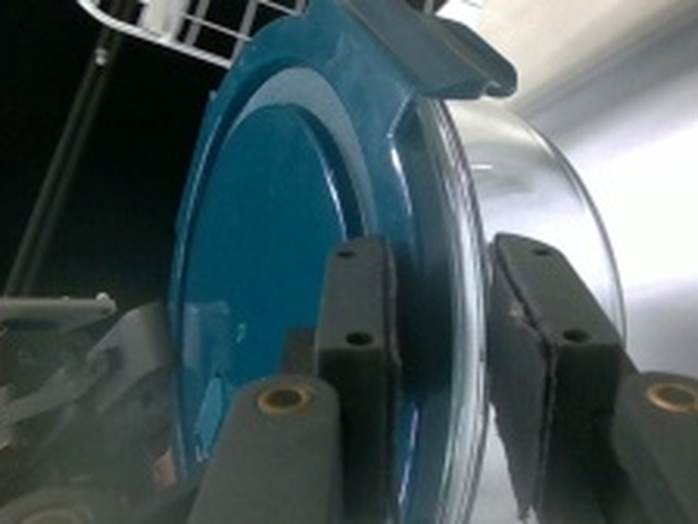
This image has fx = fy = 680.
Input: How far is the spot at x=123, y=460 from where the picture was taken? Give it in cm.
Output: 26.9
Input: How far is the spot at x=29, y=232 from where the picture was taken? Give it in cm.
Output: 124.3
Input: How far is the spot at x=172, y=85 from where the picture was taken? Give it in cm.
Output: 132.7
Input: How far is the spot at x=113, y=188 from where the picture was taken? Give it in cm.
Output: 128.2
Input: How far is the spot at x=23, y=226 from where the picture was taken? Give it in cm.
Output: 123.6
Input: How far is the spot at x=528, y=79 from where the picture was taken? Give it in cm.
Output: 33.7
